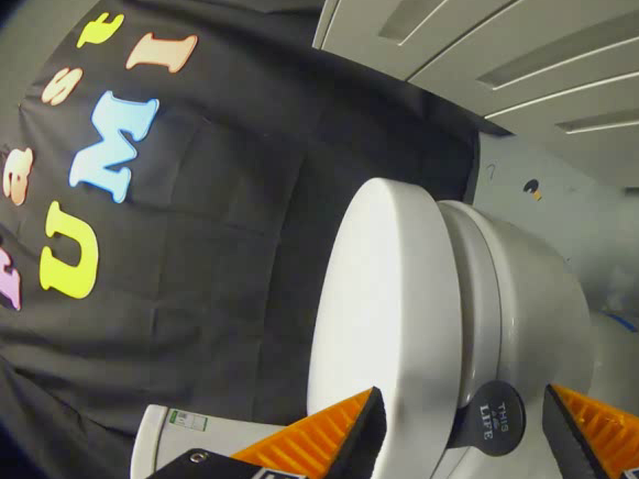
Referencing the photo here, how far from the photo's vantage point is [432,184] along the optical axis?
110.2cm

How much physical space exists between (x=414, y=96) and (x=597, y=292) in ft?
3.062

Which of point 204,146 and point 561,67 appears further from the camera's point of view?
point 204,146

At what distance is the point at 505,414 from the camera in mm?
149

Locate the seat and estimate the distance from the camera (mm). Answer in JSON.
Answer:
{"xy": [474, 296], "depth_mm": 196}

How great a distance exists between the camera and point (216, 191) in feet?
3.586

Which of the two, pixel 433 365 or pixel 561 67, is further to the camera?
pixel 561 67

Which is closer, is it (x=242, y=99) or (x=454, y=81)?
(x=454, y=81)

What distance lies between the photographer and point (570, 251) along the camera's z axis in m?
0.545

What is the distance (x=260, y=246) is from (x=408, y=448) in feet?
3.146

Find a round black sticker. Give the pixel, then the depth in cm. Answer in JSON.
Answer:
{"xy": [488, 419], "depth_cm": 15.1}

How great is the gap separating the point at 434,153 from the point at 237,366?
1.019 meters

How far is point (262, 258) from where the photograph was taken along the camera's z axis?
109.1 cm

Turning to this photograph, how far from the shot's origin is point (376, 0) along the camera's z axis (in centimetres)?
25.3

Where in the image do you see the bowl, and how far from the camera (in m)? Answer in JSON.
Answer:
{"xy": [550, 318], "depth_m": 0.195}

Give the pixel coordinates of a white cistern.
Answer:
(177, 438)

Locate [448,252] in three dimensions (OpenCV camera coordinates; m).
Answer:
(0.077, 0.009, 0.208)

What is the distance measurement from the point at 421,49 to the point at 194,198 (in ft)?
3.033

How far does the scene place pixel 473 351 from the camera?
0.179 meters

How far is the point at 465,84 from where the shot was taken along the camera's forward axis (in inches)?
13.91

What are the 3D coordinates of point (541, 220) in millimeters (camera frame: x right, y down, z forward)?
(454, -49, 641)
